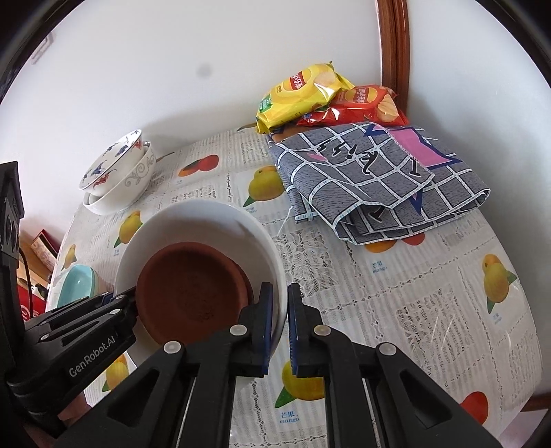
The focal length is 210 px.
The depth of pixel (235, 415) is 14.0 cm.
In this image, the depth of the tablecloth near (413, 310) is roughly 16.8 cm.
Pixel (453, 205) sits 18.9 cm from the camera.
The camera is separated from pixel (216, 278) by 12.1 cm.
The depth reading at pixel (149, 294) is 11.0 cm.
